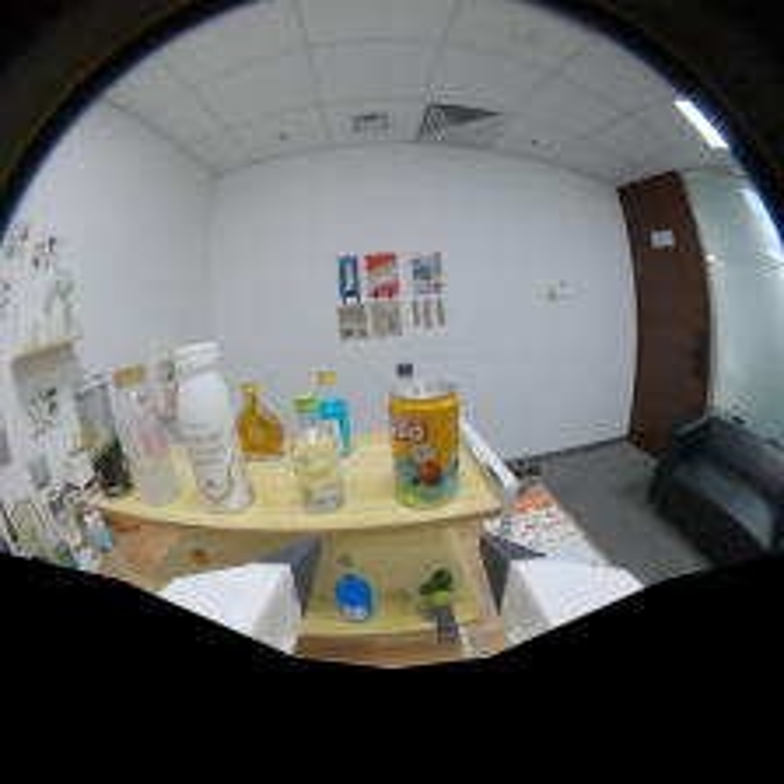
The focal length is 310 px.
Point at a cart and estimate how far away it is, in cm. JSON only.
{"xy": [281, 519], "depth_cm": 22.8}
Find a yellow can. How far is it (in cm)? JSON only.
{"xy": [425, 446], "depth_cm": 21.9}
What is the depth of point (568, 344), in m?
2.10
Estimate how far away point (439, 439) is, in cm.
21.9
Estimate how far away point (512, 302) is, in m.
1.99
